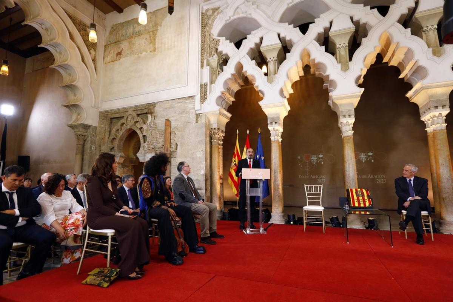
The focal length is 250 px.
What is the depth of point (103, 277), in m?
2.36
